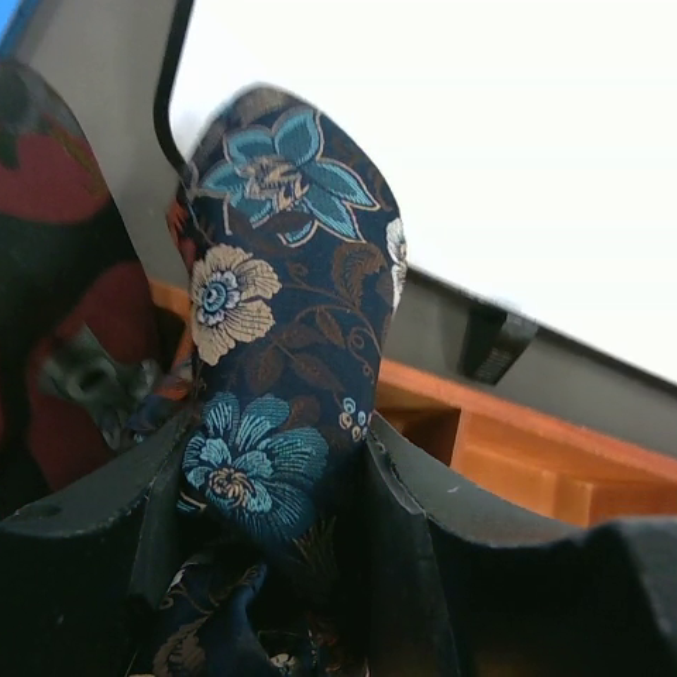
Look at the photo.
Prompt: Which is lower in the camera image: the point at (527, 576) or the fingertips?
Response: The point at (527, 576).

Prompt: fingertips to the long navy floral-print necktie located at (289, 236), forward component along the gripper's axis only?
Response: 0.3 inches.

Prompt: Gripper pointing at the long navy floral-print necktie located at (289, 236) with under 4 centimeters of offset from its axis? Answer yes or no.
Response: No.

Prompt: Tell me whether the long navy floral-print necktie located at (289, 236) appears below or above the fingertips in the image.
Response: Above.

